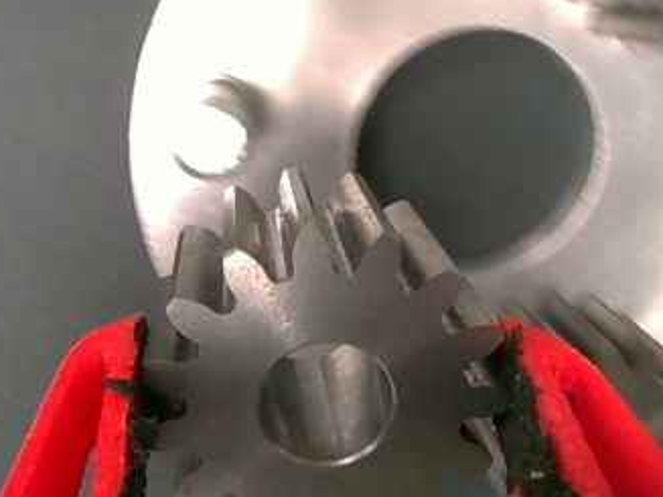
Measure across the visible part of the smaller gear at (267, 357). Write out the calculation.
True span ≈ 3.7 cm
Endpoints: (146, 357), (485, 357)
Span in the image = 485 - 146 = 339 px
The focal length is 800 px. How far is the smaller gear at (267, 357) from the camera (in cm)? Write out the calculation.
Depth = focal length * true span / span in the image = 800 * 3.7 / 339 = 8.7 cm
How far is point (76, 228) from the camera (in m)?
0.17
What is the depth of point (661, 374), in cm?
14.6
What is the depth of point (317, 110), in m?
0.16
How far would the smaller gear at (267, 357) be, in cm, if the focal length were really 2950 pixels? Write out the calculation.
Depth = focal length * true span / span in the image = 2950 * 3.7 / 339 = 32.2 cm
